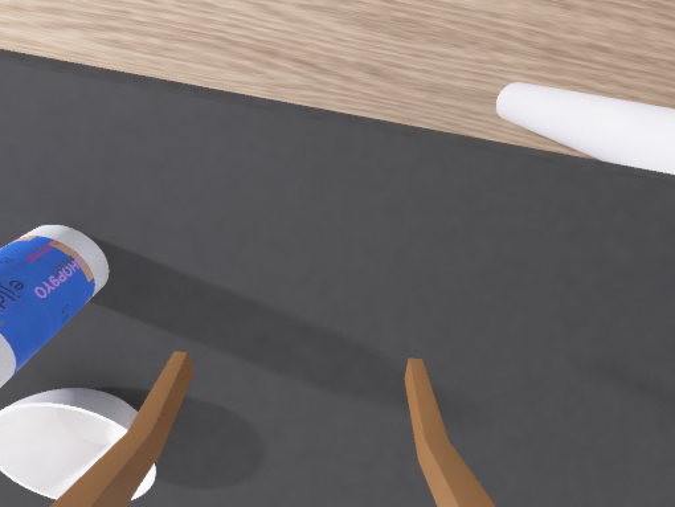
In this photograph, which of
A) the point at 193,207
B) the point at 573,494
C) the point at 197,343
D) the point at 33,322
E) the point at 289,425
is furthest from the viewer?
the point at 573,494

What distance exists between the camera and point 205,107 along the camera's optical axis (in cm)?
18.5

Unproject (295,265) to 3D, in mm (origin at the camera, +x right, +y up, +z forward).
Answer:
(-25, -7, 228)

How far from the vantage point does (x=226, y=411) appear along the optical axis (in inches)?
11.44

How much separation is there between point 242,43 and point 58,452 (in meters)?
0.868

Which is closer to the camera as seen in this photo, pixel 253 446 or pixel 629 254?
pixel 629 254

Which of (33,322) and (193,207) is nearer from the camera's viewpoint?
(33,322)

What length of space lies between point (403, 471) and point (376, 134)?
28.7cm

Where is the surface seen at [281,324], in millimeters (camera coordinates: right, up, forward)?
(-38, -48, 250)

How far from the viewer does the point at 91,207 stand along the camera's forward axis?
0.211 m

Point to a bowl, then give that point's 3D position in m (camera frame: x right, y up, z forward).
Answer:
(61, 437), at (-0.218, -0.145, 0.295)

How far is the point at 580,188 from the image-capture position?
0.203 m

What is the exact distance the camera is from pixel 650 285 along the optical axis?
0.232m

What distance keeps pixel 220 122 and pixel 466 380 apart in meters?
0.236

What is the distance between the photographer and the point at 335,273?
0.755 feet

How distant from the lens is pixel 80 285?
0.669 feet

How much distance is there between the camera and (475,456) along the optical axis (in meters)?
0.314

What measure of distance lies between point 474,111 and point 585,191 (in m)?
0.830
